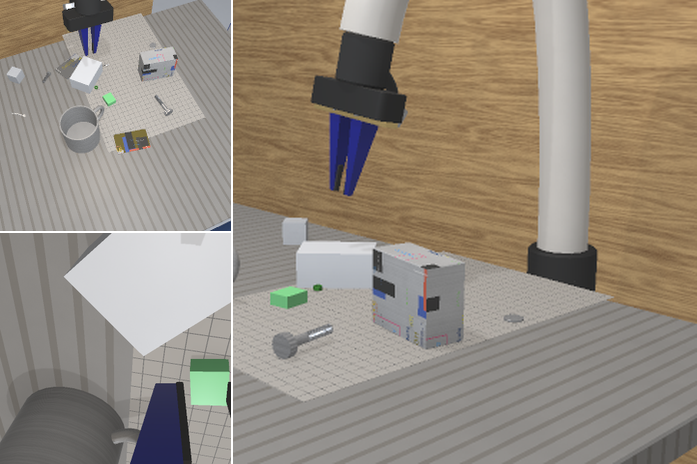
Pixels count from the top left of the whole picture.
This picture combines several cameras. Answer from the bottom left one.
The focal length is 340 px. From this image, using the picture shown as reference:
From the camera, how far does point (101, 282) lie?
0.16 m

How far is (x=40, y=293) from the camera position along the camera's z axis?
22.3 centimetres

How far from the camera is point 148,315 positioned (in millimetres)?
166

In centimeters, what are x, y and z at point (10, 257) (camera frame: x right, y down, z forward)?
(-6.3, -5.5, 21.3)

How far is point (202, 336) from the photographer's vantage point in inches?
8.41

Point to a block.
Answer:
(178, 258)

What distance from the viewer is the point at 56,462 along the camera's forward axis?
21.7 centimetres

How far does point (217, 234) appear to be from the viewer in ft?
0.45

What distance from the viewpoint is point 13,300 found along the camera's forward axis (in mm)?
231

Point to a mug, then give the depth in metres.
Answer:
(55,458), 0.219 metres

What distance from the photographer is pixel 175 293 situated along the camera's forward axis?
0.511 ft
